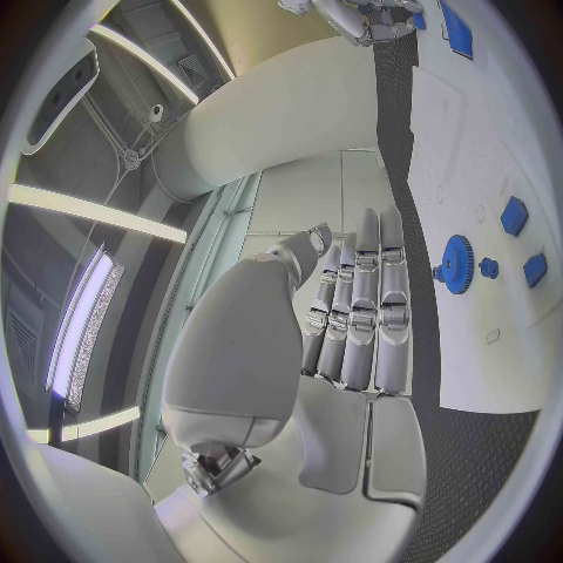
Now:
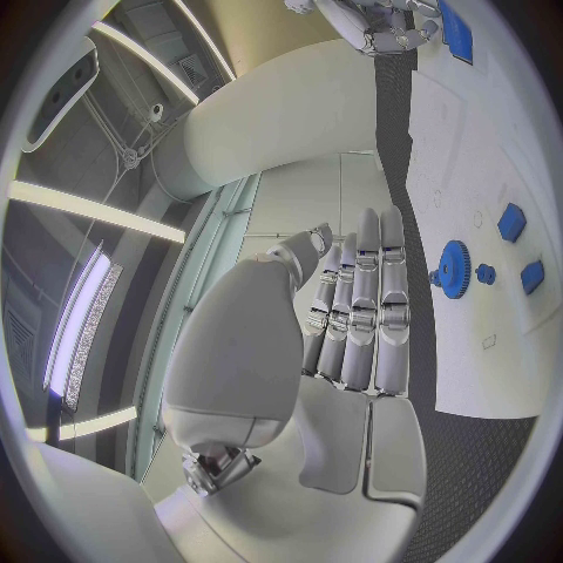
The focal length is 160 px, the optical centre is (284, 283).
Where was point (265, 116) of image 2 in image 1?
[265, 115]
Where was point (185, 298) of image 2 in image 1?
[188, 298]
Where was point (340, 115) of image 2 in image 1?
[341, 112]
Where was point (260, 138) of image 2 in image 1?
[261, 137]
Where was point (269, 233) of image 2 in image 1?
[270, 232]
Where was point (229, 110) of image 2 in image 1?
[229, 110]
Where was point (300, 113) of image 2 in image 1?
[301, 111]
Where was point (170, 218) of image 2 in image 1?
[171, 219]
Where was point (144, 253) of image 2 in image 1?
[146, 254]
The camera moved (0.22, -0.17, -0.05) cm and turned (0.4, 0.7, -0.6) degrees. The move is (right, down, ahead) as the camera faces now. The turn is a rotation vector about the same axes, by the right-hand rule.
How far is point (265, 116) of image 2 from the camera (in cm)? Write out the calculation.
Match in image 1: (265, 115)
Lens distortion: small
Without the rotation = (265, 115) rotated by (-0.4, -0.7, 0.6) degrees = (265, 117)
Parallax in y = 117 - 116 = 1 px, too small to triangulate
Depth ~ 90.2 cm
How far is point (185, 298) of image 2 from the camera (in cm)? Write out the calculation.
Match in image 1: (188, 298)
Lens distortion: too large to triangulate
Depth ~ 155.7 cm
